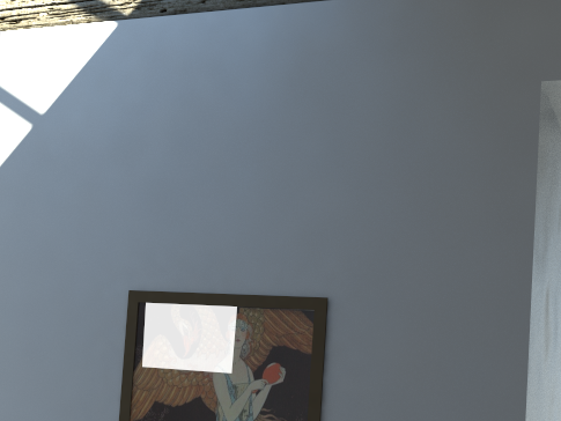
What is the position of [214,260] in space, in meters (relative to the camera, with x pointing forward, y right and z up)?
(3.53, -0.23, -0.17)

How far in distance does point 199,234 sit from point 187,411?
61 centimetres

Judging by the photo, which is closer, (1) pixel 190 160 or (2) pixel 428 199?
(2) pixel 428 199

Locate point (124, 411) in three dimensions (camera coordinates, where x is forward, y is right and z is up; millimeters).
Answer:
(3537, -547, -705)

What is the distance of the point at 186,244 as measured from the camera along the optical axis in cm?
357

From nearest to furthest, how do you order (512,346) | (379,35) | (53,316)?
(512,346), (379,35), (53,316)

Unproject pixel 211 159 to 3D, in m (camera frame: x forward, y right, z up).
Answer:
(3.60, -0.24, 0.18)

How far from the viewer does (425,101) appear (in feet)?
11.0

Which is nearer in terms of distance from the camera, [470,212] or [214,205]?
[470,212]

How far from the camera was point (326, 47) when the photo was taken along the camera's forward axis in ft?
11.5

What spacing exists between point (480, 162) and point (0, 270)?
5.93ft

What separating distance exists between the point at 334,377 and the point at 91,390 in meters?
0.91

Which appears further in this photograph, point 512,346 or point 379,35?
point 379,35

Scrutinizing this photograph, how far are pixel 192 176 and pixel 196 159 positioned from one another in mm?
62

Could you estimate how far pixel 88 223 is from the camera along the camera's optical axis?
3.73m

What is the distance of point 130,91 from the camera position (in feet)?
12.3

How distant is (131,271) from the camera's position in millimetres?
3633

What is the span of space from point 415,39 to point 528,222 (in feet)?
2.29

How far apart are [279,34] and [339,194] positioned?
0.61 metres

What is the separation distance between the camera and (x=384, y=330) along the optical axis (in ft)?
10.8

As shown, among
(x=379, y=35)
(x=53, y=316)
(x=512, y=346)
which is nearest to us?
(x=512, y=346)

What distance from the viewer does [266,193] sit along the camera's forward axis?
3.50 meters

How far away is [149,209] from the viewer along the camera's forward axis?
3.65 m
